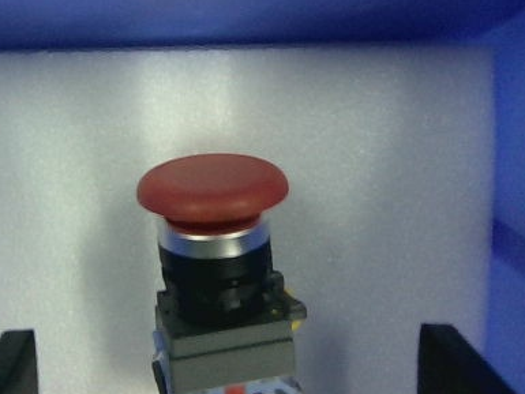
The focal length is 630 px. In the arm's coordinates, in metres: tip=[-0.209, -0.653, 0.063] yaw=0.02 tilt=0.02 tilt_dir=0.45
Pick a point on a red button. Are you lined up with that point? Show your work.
Red button: pixel (213, 239)
Spot straight below the gripper: (224, 342)
Error right in the picture ≈ -0.002 m
Error up in the picture ≈ 0.027 m
Picture right, in the arm's axes = (cos(yaw), sin(yaw)) = (cos(0.02), sin(0.02)) = (1.000, 0.020)
Picture up, in the arm's axes = (-sin(yaw), cos(yaw)) = (-0.020, 1.000)
Move = error right × picture right + error up × picture up = -0.002 × (1.000, 0.020) + 0.027 × (-0.020, 1.000) = (-0.003, 0.027) m
Target = tip + move = (-0.209, -0.653) + (-0.003, 0.027) = (-0.212, -0.626) m
Distance to move = √((-0.003)² + 0.027²) = 0.027 m
Lined up (within 0.02 m)? 0.027 ≥ 0.02, so no
